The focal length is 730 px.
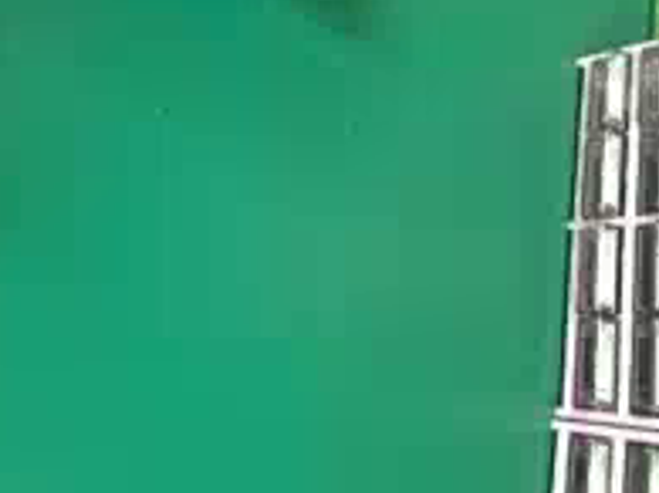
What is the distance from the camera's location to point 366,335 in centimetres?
47.2

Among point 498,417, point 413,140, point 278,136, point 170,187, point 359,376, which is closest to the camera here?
point 170,187

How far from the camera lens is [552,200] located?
0.662 m

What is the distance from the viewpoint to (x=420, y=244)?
0.520m

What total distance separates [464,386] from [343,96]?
8.92 inches

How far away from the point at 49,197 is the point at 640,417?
47.7 cm

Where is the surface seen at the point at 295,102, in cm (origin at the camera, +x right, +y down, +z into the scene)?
(-2.1, -8.6, 43.7)

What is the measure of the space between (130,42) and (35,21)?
0.170 feet

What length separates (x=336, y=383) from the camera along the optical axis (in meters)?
0.448

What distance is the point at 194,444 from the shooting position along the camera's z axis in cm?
36.7

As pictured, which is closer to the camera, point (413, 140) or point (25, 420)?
point (25, 420)

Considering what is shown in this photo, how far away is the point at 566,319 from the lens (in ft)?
2.160

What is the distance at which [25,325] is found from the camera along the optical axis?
0.303 metres

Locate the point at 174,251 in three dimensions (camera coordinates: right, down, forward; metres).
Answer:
(-0.080, 0.003, 0.365)

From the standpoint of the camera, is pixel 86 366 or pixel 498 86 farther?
pixel 498 86

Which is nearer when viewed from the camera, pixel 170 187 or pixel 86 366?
pixel 86 366

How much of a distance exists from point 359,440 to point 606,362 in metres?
0.257

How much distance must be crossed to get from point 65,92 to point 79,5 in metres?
0.045

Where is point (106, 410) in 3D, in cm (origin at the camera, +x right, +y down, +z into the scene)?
(-10.4, 7.7, 33.1)

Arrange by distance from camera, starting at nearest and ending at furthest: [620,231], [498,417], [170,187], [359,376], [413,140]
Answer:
[170,187], [359,376], [413,140], [498,417], [620,231]

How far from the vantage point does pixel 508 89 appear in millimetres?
622

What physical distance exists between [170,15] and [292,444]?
24.5 cm

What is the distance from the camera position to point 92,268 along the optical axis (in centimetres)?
33.0
